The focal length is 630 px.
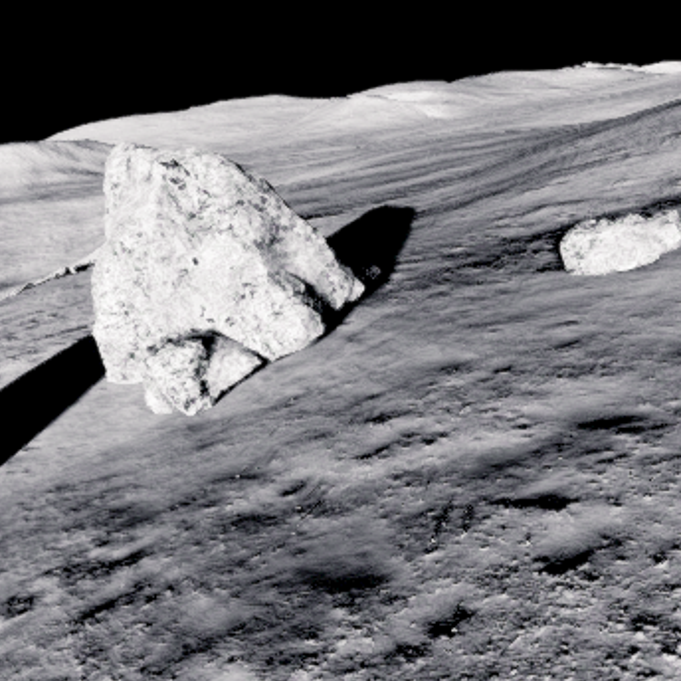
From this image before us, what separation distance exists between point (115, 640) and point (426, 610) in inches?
147

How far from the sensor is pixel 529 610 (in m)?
5.70

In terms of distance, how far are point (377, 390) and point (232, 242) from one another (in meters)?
5.96

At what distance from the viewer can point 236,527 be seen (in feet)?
30.0

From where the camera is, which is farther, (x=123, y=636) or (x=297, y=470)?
(x=297, y=470)

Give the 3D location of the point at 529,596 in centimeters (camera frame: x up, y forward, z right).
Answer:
(-240, 585, 179)

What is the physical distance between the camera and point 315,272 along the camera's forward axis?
16.7 meters

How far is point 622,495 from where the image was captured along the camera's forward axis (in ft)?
22.2

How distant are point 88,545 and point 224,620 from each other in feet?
14.2

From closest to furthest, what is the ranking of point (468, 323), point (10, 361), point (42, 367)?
1. point (468, 323)
2. point (42, 367)
3. point (10, 361)

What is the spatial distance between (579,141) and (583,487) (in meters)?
45.5

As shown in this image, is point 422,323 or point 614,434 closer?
point 614,434

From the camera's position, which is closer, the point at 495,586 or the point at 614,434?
the point at 495,586

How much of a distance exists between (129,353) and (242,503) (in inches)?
289

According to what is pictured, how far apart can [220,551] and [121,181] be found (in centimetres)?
1229

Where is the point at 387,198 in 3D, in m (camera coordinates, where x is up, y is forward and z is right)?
(12.15, 53.65, 4.17)

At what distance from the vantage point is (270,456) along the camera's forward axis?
1109 centimetres

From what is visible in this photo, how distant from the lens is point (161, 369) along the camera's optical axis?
1441 cm

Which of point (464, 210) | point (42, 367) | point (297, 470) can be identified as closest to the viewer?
point (297, 470)

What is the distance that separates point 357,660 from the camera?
5.81m

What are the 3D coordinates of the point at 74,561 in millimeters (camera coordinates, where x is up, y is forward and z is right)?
(-3248, 10188, -3854)

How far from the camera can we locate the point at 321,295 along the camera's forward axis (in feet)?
54.4

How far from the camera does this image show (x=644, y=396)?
339 inches
